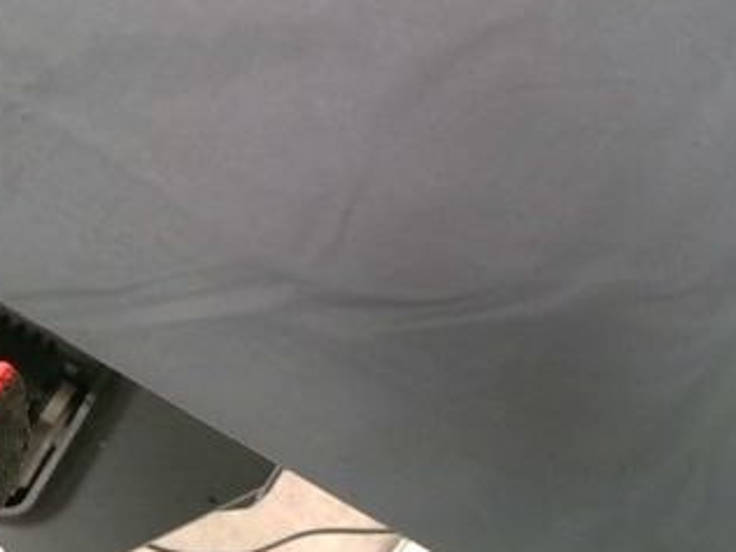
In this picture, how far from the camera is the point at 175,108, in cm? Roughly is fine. 29 cm.
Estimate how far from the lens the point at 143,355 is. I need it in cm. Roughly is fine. 32 cm.
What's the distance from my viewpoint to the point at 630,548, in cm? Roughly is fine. 35 cm.
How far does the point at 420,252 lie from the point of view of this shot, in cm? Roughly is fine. 31 cm.
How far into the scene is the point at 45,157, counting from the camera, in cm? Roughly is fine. 30 cm.
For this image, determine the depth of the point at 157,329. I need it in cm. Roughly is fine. 32 cm.
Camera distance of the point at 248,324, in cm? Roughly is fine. 32 cm.
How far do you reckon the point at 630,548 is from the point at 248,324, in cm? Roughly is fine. 17 cm.
